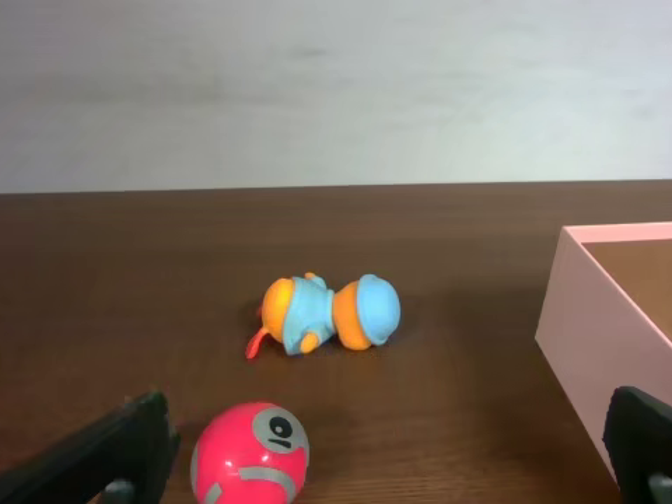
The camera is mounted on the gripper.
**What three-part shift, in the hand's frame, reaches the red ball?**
Left by 6.7cm, down by 10.5cm, forward by 8.1cm

